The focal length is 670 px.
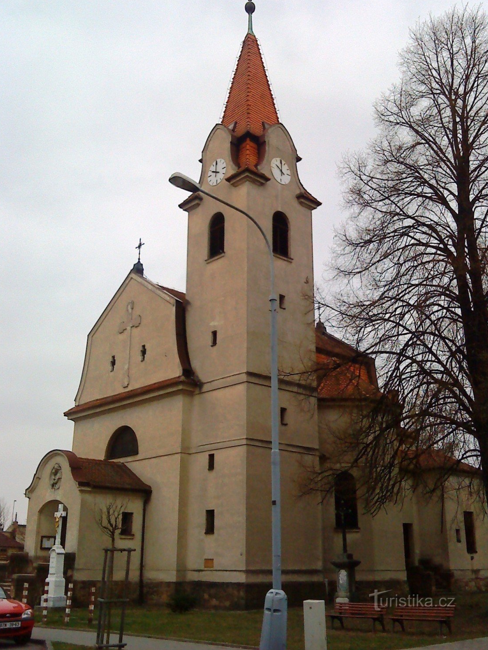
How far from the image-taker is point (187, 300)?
29191mm

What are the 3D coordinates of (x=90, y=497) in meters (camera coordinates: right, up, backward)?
(-5.82, -6.57, -25.58)

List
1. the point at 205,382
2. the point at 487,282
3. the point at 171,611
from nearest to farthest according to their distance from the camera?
the point at 487,282
the point at 171,611
the point at 205,382

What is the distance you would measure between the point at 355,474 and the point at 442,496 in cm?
393

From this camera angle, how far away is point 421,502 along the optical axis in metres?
31.0

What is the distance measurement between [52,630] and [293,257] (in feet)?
57.3

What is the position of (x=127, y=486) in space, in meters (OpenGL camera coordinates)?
(-4.63, -6.42, -26.64)

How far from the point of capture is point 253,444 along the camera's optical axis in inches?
961

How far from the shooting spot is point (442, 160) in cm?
2043

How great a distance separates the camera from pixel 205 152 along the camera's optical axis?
31.0 metres

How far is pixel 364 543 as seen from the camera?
2614 centimetres

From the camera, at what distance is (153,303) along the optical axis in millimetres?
30505

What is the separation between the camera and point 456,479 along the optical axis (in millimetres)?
34666

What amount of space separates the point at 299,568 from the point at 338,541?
2.45 m

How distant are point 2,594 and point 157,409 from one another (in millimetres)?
13049

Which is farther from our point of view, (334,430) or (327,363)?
(334,430)

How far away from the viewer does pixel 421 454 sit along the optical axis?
18.4 metres

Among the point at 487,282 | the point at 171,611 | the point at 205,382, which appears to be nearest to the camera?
the point at 487,282

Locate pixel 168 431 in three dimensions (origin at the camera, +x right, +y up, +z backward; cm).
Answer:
(-309, -433, -2734)

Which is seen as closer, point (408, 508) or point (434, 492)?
point (434, 492)

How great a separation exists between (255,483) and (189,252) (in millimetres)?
10986

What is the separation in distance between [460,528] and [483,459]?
16.2m

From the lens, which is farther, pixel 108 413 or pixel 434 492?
pixel 108 413
